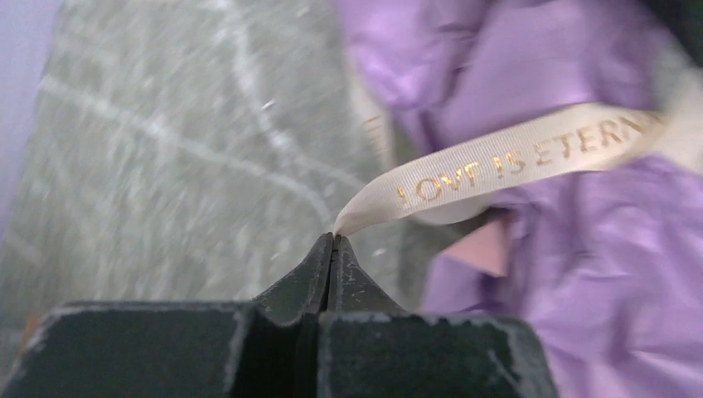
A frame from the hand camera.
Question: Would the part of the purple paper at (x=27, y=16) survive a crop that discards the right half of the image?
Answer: Yes.

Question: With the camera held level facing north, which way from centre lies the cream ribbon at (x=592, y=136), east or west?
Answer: East.

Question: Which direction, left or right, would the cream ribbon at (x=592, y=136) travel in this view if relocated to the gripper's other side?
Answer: Left.

